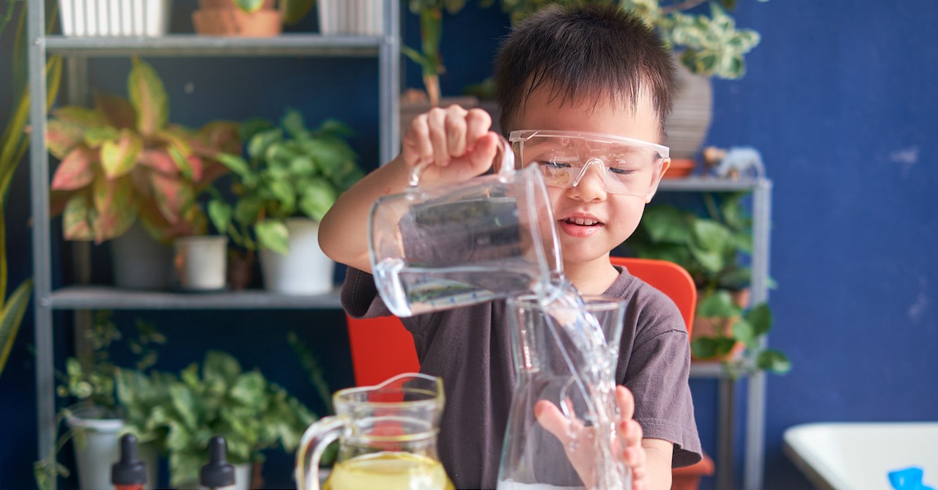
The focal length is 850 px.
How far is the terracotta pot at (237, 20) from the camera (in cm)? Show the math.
Edges: (191, 18), (282, 18)
True span ≈ 23.1 cm
Span in the image = 282 − 191 = 91 px
Distance = focal length × true span ÷ span in the image = 850 × 23.1 ÷ 91 = 215.8 cm
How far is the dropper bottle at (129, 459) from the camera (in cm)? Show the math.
Edges: (129, 433), (129, 489)
True span ≈ 5.5 cm
Span in the image = 489 − 433 = 56 px
Distance = focal length × true span ÷ span in the image = 850 × 5.5 ÷ 56 = 83.5 cm
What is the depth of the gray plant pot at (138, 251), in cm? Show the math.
Edges: (138, 222), (138, 289)
True span ≈ 18.1 cm
Span in the image = 289 − 222 = 67 px
Distance = focal length × true span ÷ span in the image = 850 × 18.1 ÷ 67 = 229.6 cm
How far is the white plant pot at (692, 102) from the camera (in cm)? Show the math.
Edges: (688, 69), (674, 158)
True span ≈ 24.6 cm
Span in the image = √((688 − 674)² + (158 − 69)²) = 90 px
Distance = focal length × true span ÷ span in the image = 850 × 24.6 ÷ 90 = 232.3 cm
